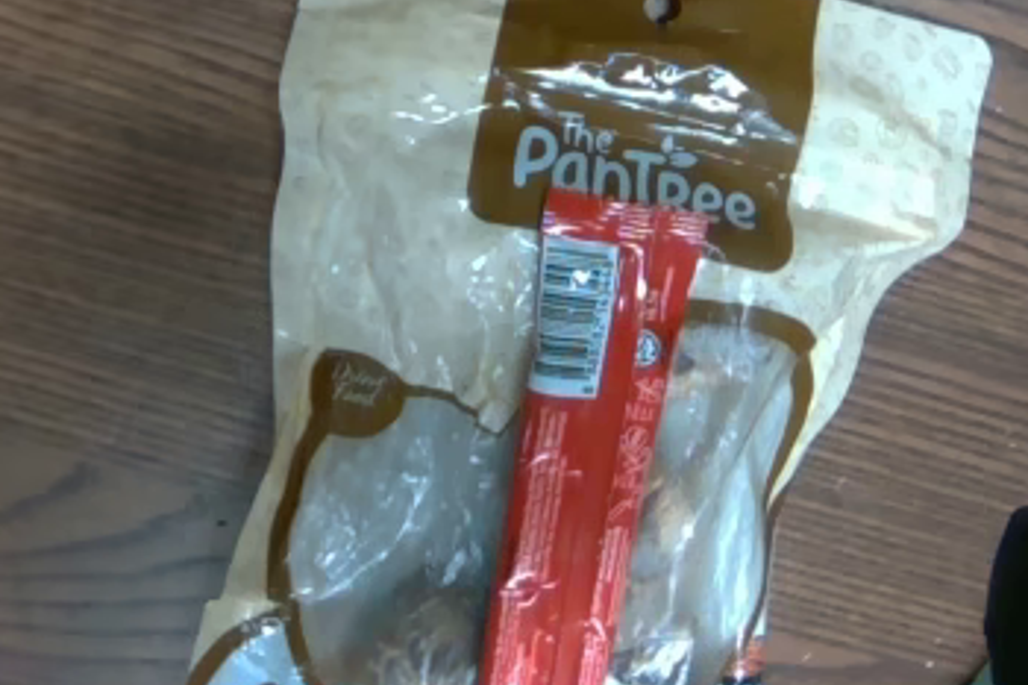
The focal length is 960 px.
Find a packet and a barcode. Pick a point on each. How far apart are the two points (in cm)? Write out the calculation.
Packet: at (509, 66), depth ≈ 20.3 cm
Barcode: at (580, 263), depth ≈ 19.6 cm
Difference across the image ≈ 4.4 cm
Depth difference = 20.3 - 19.6 = 0.7 cm
Distance = √(difference across the image² + depth difference²) = √(4.4² + 0.7²) = 4.5 cm
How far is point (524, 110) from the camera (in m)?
0.20
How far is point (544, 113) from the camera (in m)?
0.20
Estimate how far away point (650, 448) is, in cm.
20.4
